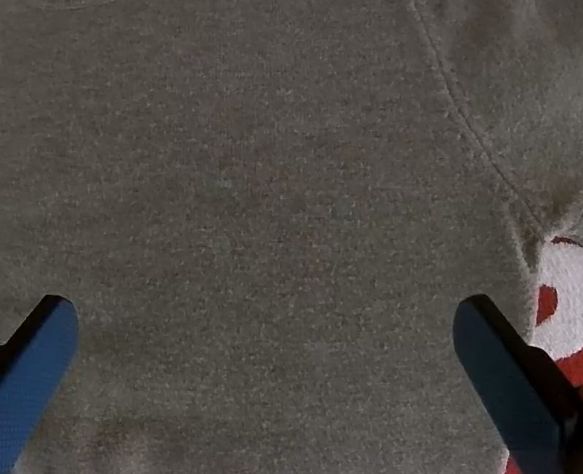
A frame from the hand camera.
- What is the true 3D distance from point column 194, row 151 to point column 184, row 388? Roughly is fine.
- approximately 0.10 meters
- what's the real distance point column 255, row 212 to point column 92, row 171
Roughly is fine.
- approximately 0.07 meters
- What distance is point column 194, row 151 from the camera at? Roughly is fine.
- approximately 0.18 meters
- In this picture, how far from the camera is point column 92, row 171? Roughly is fine.
- approximately 0.18 meters
